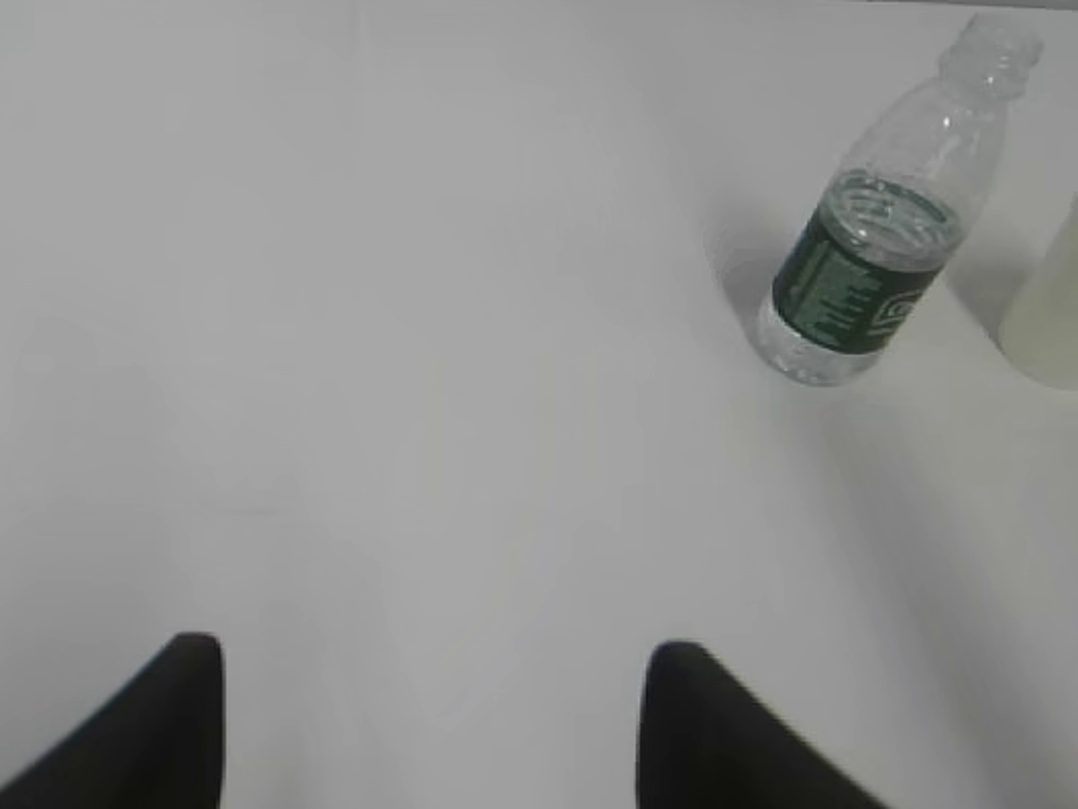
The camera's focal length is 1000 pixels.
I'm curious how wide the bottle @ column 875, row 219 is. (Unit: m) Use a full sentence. In reality, the bottle @ column 875, row 219 is 0.060 metres wide.
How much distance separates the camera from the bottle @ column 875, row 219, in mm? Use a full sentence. The bottle @ column 875, row 219 sits 418 millimetres from the camera.
